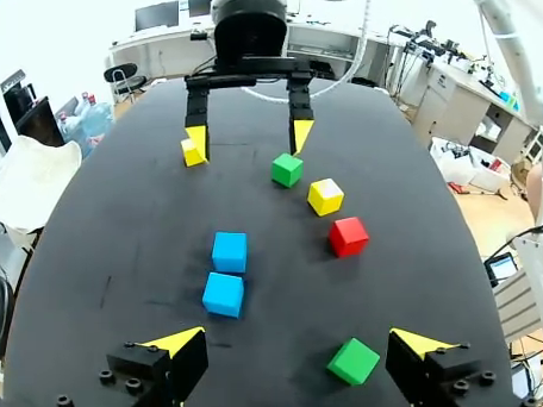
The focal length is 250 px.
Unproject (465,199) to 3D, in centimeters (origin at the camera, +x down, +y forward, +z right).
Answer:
(-9.1, 151.0, 146.7)

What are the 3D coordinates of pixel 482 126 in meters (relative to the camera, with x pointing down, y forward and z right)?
(-0.748, 1.496, 1.738)

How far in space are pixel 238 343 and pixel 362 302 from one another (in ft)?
0.432

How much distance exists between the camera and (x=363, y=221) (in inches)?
12.02

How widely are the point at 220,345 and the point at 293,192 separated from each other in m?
0.212

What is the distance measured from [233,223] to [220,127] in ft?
0.741

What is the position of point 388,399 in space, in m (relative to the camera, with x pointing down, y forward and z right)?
(0.179, 0.160, 0.107)

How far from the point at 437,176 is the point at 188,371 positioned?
47.1 cm

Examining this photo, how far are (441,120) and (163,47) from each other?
3143mm

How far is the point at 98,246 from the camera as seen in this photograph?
266 mm

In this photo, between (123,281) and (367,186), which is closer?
(123,281)

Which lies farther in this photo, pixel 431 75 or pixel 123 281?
pixel 431 75

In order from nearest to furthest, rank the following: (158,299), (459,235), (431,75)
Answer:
(158,299) < (459,235) < (431,75)

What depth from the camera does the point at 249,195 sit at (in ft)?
1.077

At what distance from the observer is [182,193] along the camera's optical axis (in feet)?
1.080

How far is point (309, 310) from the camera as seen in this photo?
0.744 feet

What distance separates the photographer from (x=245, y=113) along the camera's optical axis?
19.04 inches

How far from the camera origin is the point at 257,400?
16.6 cm

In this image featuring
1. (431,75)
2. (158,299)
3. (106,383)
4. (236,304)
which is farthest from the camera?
(431,75)

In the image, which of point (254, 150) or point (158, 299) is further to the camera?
point (254, 150)

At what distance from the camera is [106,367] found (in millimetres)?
171

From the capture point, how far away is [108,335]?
0.195 meters

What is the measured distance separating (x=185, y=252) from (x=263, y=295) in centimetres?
10.2
